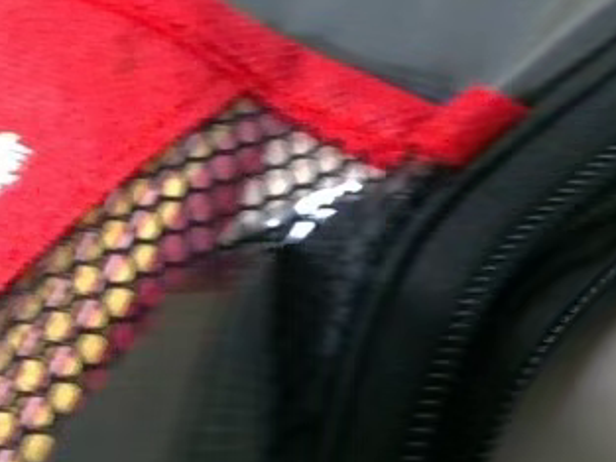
Q1. Depth to the point at (191,447), please. (Unit: m) Use a full sentence.
A1. Along the camera's viewing axis, the point at (191,447) is 0.066 m out.

Q2. Looking at this photo, what's the depth of the point at (113,158)? (Unit: m) Use a full sentence.
A2. The photo places the point at (113,158) at a depth of 0.102 m.

Q3. Camera distance of the point at (471,191)? (Unit: m) Use a full sentence.
A3. Measured from the camera, the point at (471,191) is 0.089 m away.

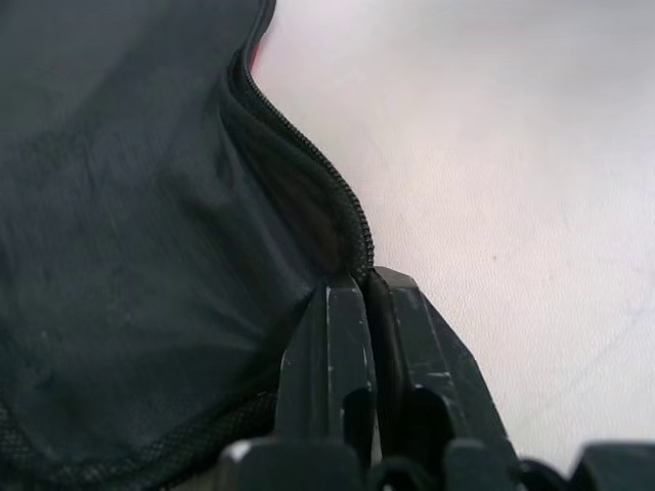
Q4. Depth to the point at (316,303), please. (Unit: m) Use a full sentence.
A4. Along the camera's viewing axis, the point at (316,303) is 0.076 m out.

Q5. Looking at this photo, what's the depth of the point at (116,76)? (Unit: m) Use a full sentence.
A5. The photo places the point at (116,76) at a depth of 0.160 m.

Q6. Camera distance of the point at (124,262)? (Unit: m) Use a full sentence.
A6. Measured from the camera, the point at (124,262) is 0.115 m away.

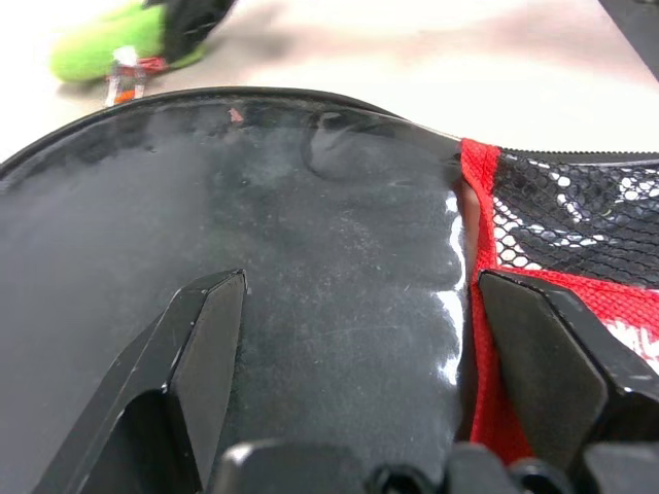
Q7. Depth to the point at (104,320), please. (Unit: m) Use a full sentence.
A7. Along the camera's viewing axis, the point at (104,320) is 0.113 m out.

Q8. Looking at this photo, what's the depth of the point at (71,103)? (Unit: m) Use a full sentence.
A8. The photo places the point at (71,103) at a depth of 0.195 m.

Q9. Camera distance of the point at (491,103)? (Unit: m) Use a full sentence.
A9. Measured from the camera, the point at (491,103) is 0.166 m away.

